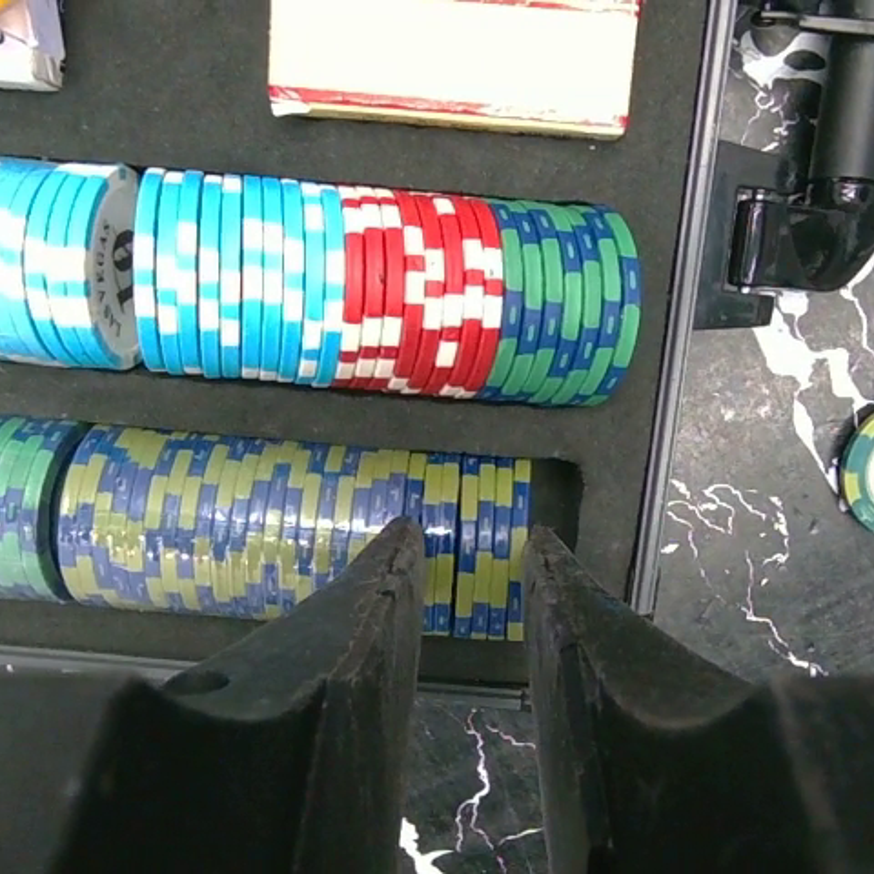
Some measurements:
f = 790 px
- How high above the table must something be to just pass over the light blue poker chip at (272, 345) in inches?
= 2.7
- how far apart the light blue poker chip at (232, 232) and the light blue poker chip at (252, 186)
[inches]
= 0.4
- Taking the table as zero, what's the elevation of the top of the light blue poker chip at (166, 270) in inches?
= 2.7
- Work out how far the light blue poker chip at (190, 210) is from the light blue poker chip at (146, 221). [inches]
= 0.3
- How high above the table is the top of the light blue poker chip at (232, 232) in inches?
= 2.7
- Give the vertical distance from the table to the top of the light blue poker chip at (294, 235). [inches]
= 2.7
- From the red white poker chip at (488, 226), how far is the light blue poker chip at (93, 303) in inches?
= 2.9
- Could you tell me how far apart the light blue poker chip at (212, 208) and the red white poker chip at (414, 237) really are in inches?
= 1.4
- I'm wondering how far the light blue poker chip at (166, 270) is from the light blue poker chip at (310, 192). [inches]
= 1.2
